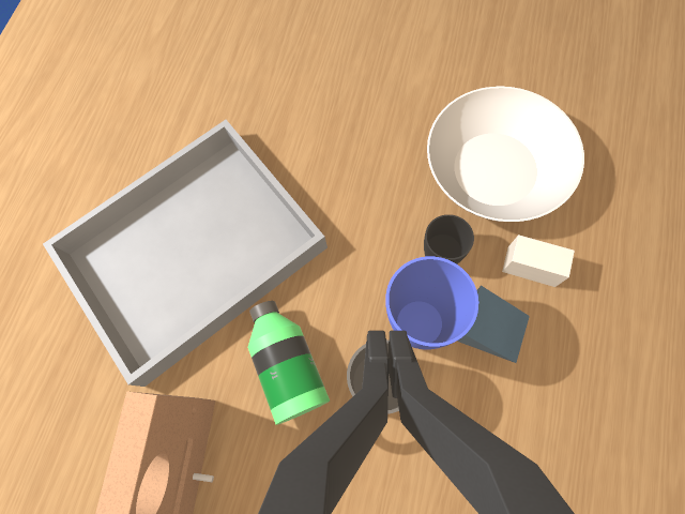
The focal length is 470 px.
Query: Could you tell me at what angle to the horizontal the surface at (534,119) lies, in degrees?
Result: 48°.
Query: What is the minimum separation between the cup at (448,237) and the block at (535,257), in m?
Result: 0.046m.
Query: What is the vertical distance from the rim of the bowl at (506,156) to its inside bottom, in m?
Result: 0.043m.
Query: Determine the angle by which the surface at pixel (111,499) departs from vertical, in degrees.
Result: 90°.
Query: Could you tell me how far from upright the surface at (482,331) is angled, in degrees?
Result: 55°.
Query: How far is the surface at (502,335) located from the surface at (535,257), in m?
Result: 0.092m.
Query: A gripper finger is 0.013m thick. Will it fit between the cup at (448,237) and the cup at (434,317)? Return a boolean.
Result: True
